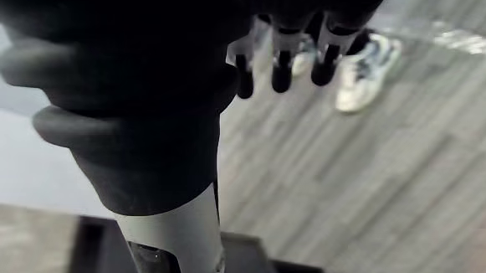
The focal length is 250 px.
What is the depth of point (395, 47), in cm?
70.2
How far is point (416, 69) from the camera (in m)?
0.638
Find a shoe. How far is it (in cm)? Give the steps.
Position in the image: (365, 70)
Opposite edges: (342, 111), (382, 36)
Apparent size = √((382 − 342)² + (111 − 36)²) = 85 px
Physical size ≈ 22.6 cm
Depth = focal length × physical size / apparent size = 250 × 22.6 / 85 = 66.5 cm
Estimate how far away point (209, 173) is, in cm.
8.0
